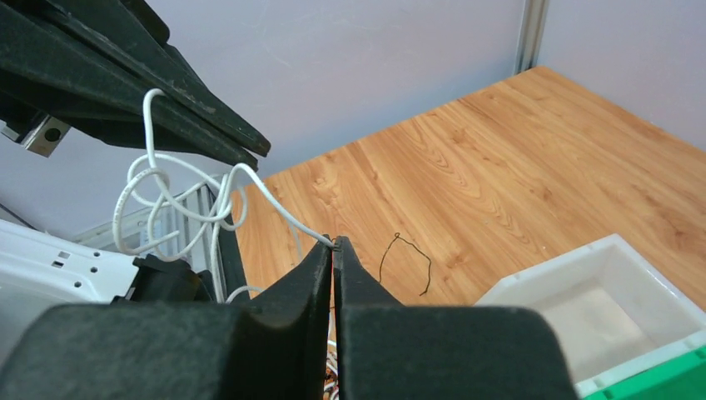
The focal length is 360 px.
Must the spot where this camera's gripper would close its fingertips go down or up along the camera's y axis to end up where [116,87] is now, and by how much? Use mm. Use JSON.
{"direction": "up", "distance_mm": 54}

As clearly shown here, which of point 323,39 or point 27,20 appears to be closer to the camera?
point 27,20

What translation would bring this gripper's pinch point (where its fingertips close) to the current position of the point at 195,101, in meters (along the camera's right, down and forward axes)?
(-0.046, -0.052, -0.030)

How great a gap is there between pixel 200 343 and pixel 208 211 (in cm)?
66.7

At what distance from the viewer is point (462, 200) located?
55.9 cm

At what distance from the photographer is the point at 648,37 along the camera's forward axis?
0.544m

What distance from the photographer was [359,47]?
63.2 centimetres

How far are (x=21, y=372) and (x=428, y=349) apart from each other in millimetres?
35

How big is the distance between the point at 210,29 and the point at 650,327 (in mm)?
673

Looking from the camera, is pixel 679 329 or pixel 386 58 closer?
pixel 679 329

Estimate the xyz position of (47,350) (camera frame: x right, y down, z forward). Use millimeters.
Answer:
(-27, 13, 31)

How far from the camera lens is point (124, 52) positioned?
0.363 ft

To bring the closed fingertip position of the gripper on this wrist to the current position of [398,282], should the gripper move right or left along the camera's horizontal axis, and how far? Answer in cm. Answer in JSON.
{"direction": "right", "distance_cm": 7.2}

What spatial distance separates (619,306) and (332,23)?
56.4cm

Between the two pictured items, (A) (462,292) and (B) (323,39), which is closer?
(A) (462,292)

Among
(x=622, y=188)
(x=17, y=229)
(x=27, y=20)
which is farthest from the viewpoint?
(x=622, y=188)

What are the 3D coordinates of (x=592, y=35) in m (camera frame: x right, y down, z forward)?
(0.430, -0.288, 0.628)

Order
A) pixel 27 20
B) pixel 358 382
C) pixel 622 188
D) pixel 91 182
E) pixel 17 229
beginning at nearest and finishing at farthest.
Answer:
1. pixel 358 382
2. pixel 27 20
3. pixel 17 229
4. pixel 622 188
5. pixel 91 182

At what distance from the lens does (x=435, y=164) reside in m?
0.621

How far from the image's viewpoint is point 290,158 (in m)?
0.731

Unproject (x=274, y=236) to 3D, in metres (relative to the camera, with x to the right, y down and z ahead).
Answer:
(-0.123, 0.063, 0.584)

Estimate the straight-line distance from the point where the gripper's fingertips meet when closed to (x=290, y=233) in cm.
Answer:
44.3

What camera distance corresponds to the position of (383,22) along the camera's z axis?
0.618m

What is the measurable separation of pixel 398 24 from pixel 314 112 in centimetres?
21.6

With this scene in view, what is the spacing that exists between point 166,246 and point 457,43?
2.152 feet

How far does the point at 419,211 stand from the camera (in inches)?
22.10

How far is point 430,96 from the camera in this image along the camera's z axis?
0.755 m
